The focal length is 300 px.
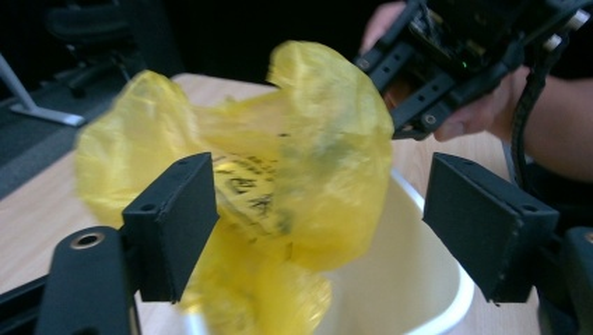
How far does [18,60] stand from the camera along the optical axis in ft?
5.587

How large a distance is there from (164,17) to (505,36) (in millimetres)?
1493

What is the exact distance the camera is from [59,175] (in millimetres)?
410

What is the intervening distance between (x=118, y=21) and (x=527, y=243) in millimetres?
2020

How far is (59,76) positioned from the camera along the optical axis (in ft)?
6.354

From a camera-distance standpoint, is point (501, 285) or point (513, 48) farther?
point (513, 48)

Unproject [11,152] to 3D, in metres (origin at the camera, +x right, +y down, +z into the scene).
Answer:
(-1.378, -0.073, 1.458)

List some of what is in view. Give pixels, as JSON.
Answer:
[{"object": "bag", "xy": [301, 152]}]

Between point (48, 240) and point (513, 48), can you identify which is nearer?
point (513, 48)

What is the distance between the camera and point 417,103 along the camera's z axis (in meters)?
0.177

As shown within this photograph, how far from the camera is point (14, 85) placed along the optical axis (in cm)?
159.4

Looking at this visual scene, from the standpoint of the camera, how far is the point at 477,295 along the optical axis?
11.14 inches

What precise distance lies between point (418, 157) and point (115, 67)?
211.8 cm

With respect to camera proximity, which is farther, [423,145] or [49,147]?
[49,147]

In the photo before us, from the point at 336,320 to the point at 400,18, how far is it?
0.794 feet

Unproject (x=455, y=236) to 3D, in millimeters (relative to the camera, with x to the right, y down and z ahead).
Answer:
(46, 20, 88)

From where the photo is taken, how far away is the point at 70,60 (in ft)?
6.485

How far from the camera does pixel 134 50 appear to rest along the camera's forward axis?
6.136ft
